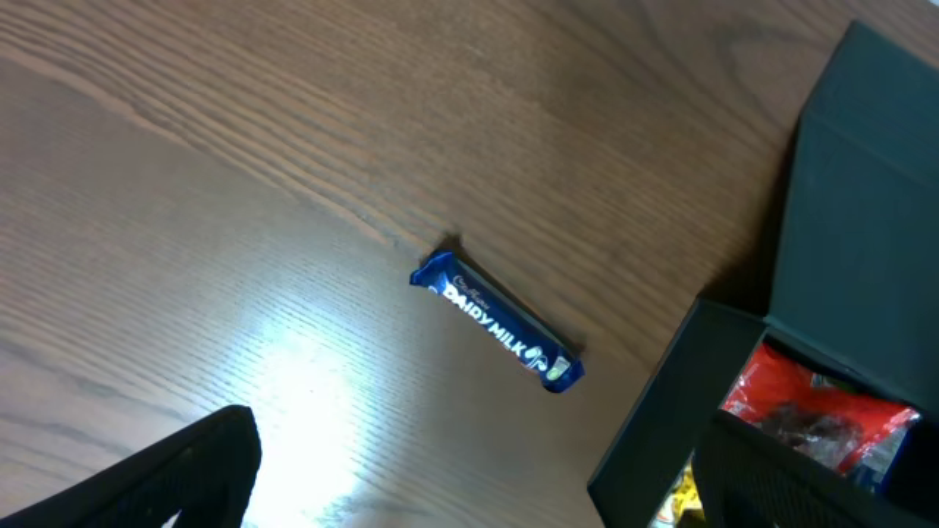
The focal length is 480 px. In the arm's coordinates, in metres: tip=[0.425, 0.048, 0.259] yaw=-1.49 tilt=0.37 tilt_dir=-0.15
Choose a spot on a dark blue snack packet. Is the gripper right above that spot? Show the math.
Dark blue snack packet: at (445, 276)
Going straight down, the gripper lands at: (441, 281)
Error right in the image ≈ 0.002 m
Error up in the image ≈ 0.003 m
Image right, in the arm's axes = (cos(yaw), sin(yaw)) = (cos(-1.49), sin(-1.49)) = (0.081, -0.997)
Image up, in the arm's axes = (-sin(yaw), cos(yaw)) = (0.997, 0.081)
Move = error right · image right + error up · image up = 0.002 · (0.081, -0.997) + 0.003 · (0.997, 0.081) = (0.003, -0.002) m
Goal = tip + move = (0.425, 0.048) + (0.003, -0.002) = (0.428, 0.046) m
Length of the move = √(0.003² + (-0.002)²) = 0.004 m
Lined up (within 0.02 m)? 0.004 < 0.02, so yes
